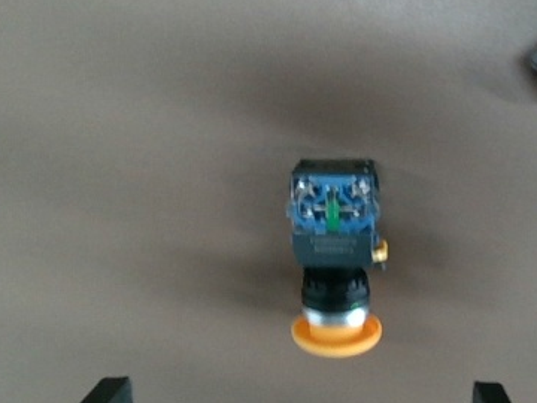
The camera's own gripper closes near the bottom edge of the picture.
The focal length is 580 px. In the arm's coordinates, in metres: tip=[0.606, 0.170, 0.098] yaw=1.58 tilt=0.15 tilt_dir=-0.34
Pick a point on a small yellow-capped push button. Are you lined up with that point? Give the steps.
Small yellow-capped push button: at (333, 342)
Spot straight below the gripper: (326, 284)
Gap right in the picture ≈ 0.003 m
Gap up in the picture ≈ -0.027 m
Picture right, in the arm's axes = (cos(yaw), sin(yaw)) = (cos(1.58), sin(1.58)) = (-0.009, 1.000)
Picture up, in the arm's axes = (-sin(yaw), cos(yaw)) = (-1.000, -0.009)
Move = gap right × picture right + gap up × picture up = 0.003 × (-0.009, 1.000) + (-0.027) × (-1.000, -0.009) = (0.027, 0.003) m
Target = tip + move = (0.606, 0.170) + (0.027, 0.003) = (0.633, 0.173) m
Distance to move = √(0.027² + 0.003²) = 0.027 m
Lined up (within 0.02 m)? 0.027 ≥ 0.02, so no
